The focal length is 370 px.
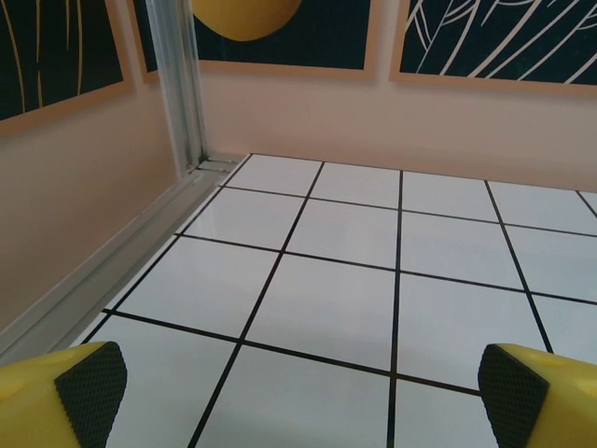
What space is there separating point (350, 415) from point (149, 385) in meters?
0.118

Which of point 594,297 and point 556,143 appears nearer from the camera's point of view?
point 594,297

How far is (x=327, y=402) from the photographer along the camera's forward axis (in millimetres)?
210

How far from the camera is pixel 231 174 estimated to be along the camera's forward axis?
17.98 inches

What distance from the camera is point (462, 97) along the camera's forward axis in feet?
1.383

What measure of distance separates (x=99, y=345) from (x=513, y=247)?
348mm

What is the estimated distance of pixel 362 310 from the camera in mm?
270

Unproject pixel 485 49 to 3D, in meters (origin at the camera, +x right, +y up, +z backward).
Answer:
(0.202, 0.189, -0.391)

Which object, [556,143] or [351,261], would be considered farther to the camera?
[556,143]

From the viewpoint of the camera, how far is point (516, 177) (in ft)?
1.482

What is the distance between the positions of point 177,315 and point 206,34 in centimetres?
36.2

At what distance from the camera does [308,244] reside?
33.7 centimetres

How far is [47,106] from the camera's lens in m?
0.316

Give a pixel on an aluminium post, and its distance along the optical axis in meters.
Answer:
(182, 84), 0.470 meters

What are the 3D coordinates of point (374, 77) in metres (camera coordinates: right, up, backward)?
(0.092, 0.176, -0.434)

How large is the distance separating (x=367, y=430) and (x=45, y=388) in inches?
6.81

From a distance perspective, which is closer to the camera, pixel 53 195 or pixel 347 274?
pixel 347 274

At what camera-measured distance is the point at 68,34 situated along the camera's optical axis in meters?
0.328
